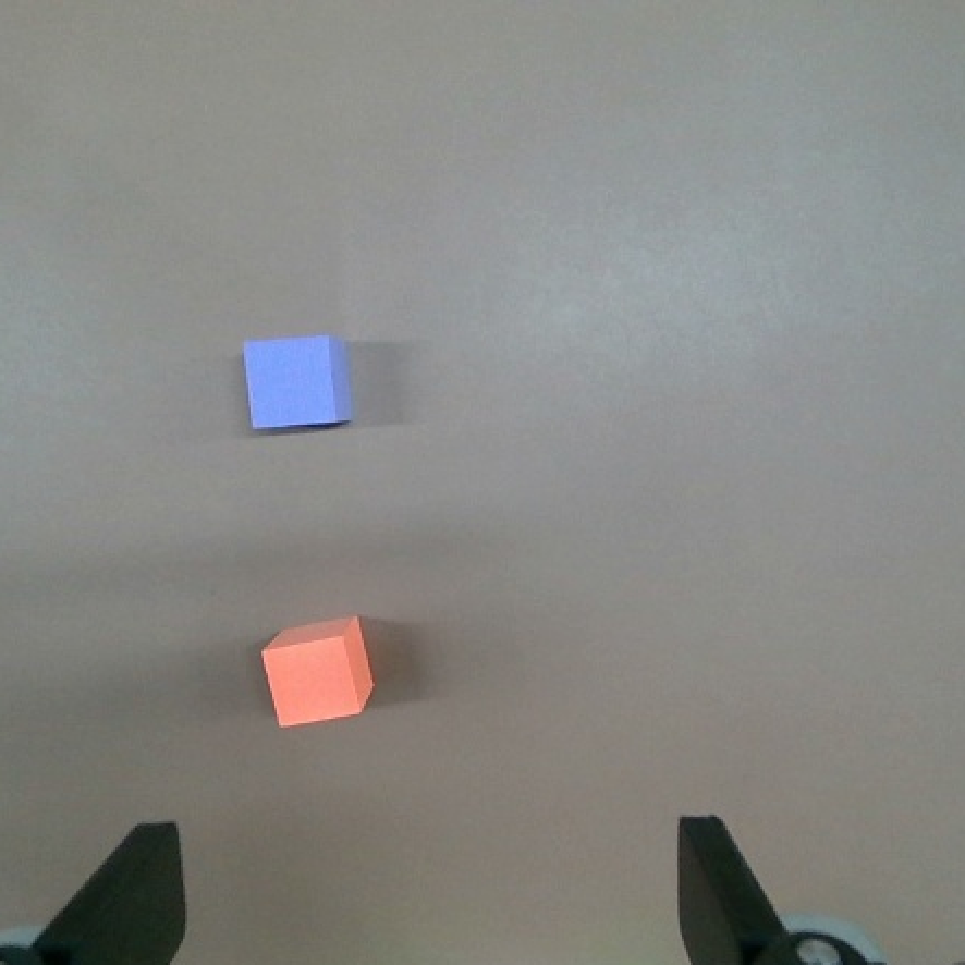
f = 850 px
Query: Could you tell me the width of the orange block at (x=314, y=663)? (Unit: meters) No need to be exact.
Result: 0.07
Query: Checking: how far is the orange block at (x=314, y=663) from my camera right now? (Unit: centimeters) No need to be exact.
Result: 62
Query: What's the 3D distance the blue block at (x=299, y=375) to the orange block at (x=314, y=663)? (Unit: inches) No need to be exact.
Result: 8
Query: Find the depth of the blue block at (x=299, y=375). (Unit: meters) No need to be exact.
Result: 0.58
